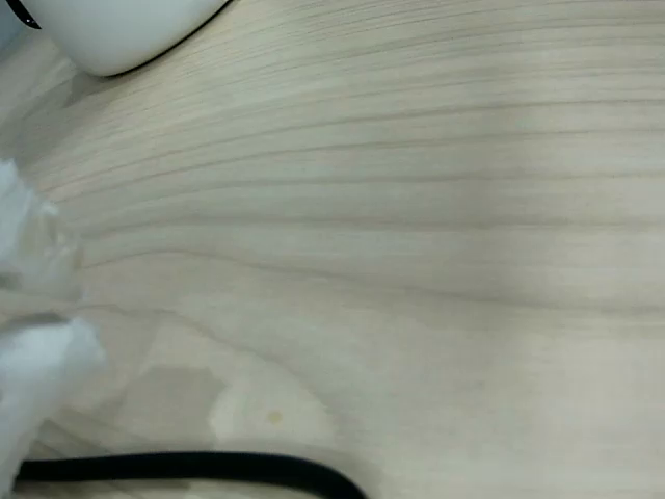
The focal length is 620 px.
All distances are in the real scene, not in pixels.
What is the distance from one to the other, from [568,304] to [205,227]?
0.242 feet

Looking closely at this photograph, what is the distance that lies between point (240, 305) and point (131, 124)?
0.10 m

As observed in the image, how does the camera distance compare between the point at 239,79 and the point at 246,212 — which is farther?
the point at 239,79

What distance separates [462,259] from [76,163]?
13.6 centimetres

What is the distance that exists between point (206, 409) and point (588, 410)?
0.189 feet

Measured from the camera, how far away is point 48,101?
234 mm

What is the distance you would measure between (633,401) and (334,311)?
0.05 m

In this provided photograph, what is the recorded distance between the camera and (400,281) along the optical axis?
0.302 ft

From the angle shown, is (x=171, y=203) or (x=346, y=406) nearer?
(x=346, y=406)

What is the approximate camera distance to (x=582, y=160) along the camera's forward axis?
0.298ft

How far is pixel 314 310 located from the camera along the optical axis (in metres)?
0.10

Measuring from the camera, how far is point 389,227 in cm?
9.9

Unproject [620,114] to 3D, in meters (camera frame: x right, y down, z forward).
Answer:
(0.044, -0.025, 0.093)

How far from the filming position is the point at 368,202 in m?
0.10

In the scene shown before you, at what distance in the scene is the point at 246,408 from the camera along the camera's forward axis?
9.0cm

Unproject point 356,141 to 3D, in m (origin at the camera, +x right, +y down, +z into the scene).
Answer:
(-0.001, -0.023, 0.116)

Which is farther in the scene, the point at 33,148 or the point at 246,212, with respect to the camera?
the point at 33,148

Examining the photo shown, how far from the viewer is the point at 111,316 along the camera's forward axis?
11.7 cm

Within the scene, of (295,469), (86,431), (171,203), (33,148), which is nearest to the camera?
(295,469)

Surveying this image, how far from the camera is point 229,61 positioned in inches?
6.47

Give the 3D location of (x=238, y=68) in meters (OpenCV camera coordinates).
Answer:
(-0.033, -0.053, 0.159)

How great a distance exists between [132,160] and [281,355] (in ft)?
0.29

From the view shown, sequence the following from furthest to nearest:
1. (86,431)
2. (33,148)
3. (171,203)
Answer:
1. (33,148)
2. (171,203)
3. (86,431)
